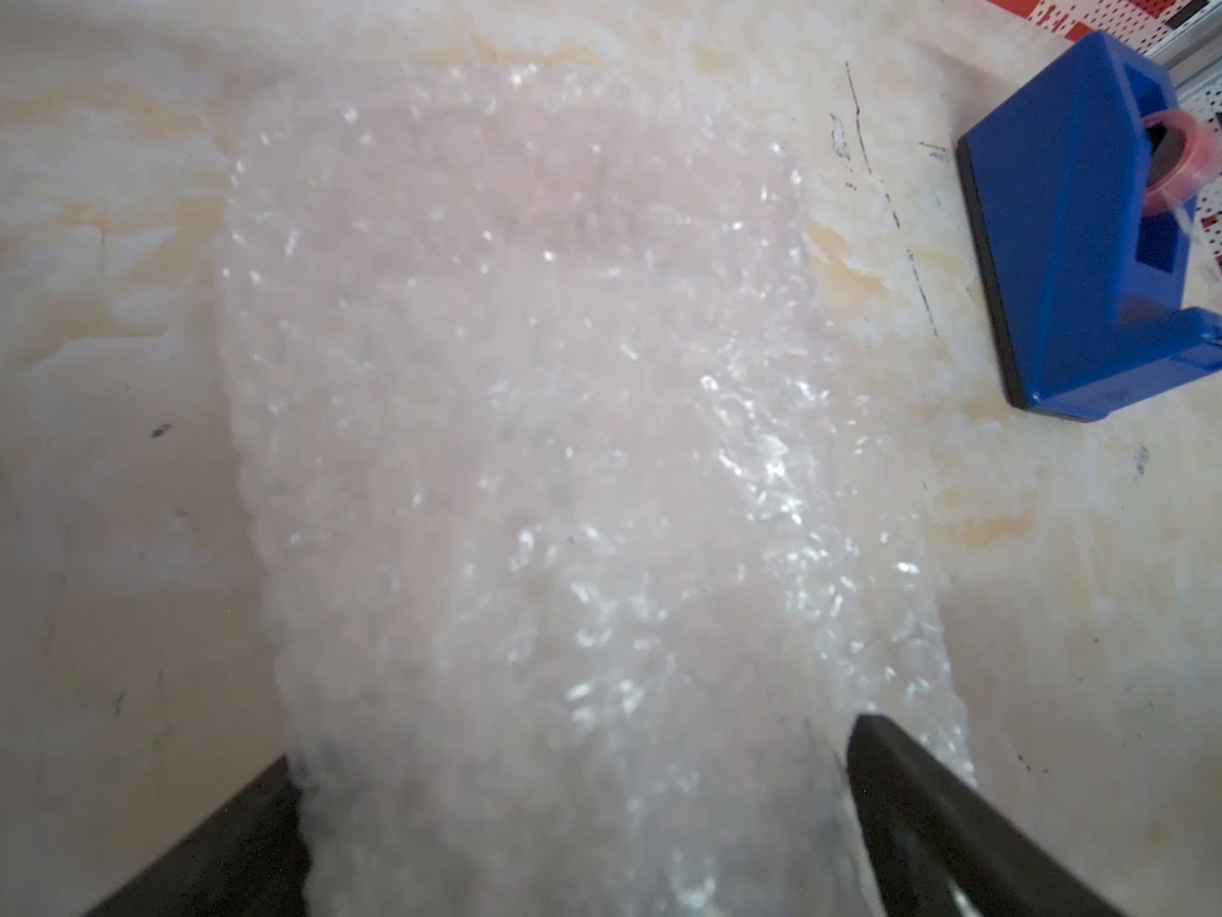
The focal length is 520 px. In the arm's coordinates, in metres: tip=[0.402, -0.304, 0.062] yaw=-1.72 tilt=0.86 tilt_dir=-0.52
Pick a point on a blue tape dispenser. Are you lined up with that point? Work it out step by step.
Blue tape dispenser: at (1086, 261)
Spot straight below the gripper: (532, 711)
Offset right in the image ≈ 0.229 m
Offset up in the image ≈ 0.162 m
Image right, in the arm's axes = (cos(yaw), sin(yaw)) = (cos(-1.72), sin(-1.72)) = (-0.149, -0.989)
Image up, in the arm's axes = (-sin(yaw), cos(yaw)) = (0.989, -0.149)
Move = offset right × image right + offset up × image up = 0.229 × (-0.149, -0.989) + 0.162 × (0.989, -0.149) = (0.126, -0.251) m
New position = tip + move = (0.402, -0.304) + (0.126, -0.251) = (0.528, -0.555) m
Length of the move = √(0.126² + (-0.251)²) = 0.281 m
Lined up (within 0.02 m)? 0.281 ≥ 0.02, so no
